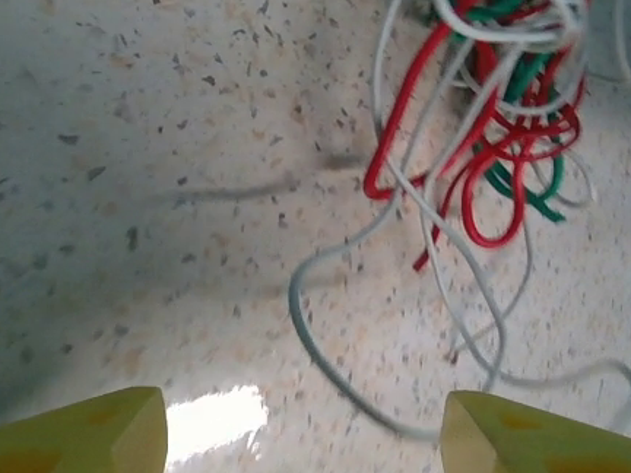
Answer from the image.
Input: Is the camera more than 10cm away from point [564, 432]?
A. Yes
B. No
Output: B. No
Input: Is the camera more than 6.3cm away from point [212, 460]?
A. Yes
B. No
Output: A. Yes
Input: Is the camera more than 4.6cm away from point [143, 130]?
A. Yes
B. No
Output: A. Yes
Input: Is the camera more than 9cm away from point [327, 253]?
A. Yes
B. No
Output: A. Yes
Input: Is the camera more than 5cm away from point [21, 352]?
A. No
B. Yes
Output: B. Yes
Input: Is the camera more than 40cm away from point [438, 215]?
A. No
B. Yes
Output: A. No
